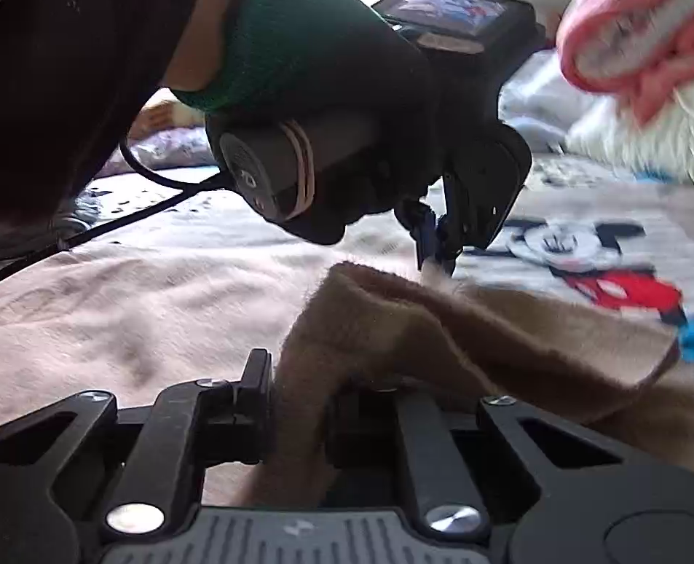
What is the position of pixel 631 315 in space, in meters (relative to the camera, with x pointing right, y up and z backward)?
(0.188, -0.025, -0.323)

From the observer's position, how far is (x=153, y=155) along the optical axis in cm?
139.9

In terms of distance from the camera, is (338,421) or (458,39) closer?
(338,421)

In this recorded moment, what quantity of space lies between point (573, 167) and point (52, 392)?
2.734 ft

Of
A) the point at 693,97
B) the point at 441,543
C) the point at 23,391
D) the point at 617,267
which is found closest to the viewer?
the point at 441,543

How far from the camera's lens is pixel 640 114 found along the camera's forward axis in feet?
2.493

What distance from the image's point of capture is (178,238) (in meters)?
0.634

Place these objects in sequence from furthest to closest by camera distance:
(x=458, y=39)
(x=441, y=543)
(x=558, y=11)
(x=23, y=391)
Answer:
(x=558, y=11)
(x=23, y=391)
(x=458, y=39)
(x=441, y=543)

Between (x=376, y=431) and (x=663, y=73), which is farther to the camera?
(x=663, y=73)

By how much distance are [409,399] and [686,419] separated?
19.1 centimetres

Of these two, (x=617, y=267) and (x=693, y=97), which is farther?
(x=693, y=97)

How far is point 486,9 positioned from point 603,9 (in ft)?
2.367

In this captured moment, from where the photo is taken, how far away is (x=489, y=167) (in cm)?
27.0

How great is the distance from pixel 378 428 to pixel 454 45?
18.3 cm

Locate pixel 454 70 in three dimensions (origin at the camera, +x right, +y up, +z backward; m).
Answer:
(0.048, 0.091, -0.222)

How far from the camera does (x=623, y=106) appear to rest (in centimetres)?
82.5

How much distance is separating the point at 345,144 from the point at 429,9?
0.089 metres

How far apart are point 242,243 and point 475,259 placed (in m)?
0.257

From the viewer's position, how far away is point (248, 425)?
0.094 meters

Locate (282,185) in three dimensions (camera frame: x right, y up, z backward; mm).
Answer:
(-24, 36, -203)

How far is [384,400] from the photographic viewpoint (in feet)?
0.323

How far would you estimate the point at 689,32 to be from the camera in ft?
2.221

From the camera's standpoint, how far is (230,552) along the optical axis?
0.053 m
